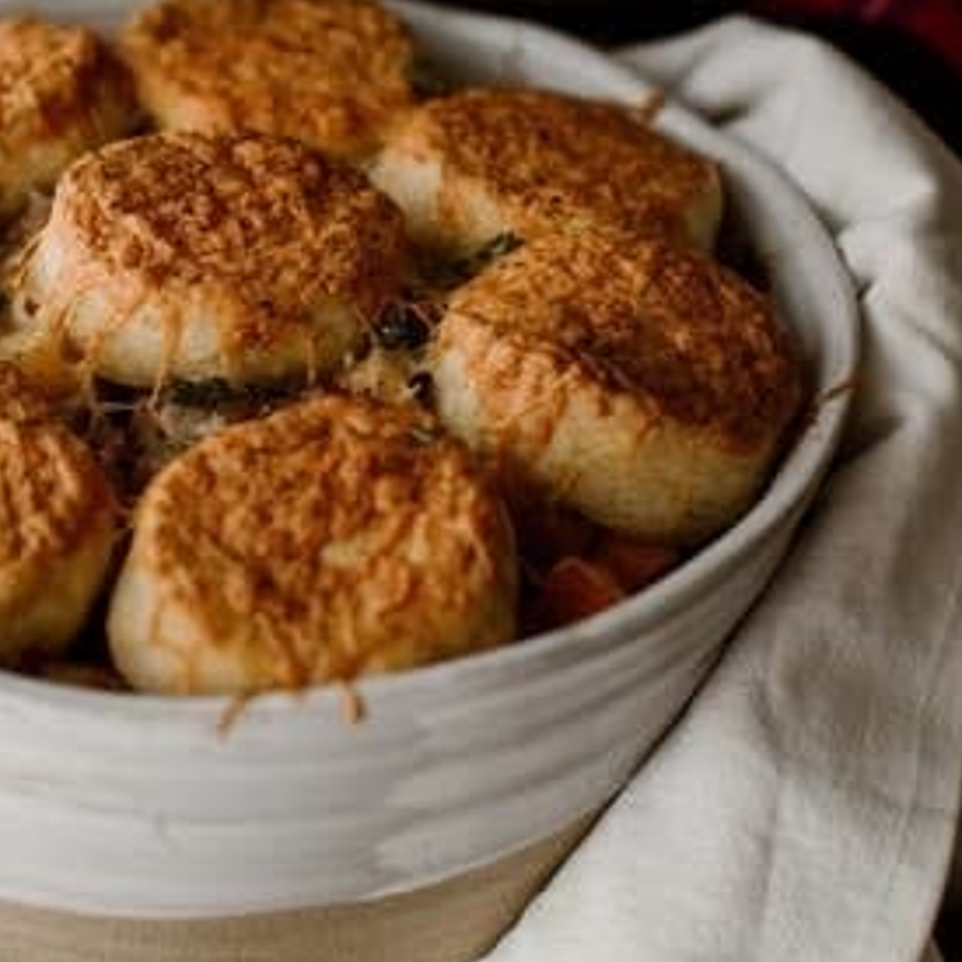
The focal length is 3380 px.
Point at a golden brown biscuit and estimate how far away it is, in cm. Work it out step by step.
Position in the image: (313, 554)
Endpoints: (113, 599), (501, 515)
Size in the image = √((501 − 113)² + (599 − 515)²) = 397 px
True size ≈ 6.9 cm
Distance = focal length × true size ÷ size in the image = 3380 × 6.9 ÷ 397 = 58.7 cm
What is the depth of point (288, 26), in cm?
71.4
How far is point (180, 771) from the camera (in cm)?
56.8
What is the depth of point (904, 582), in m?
0.63
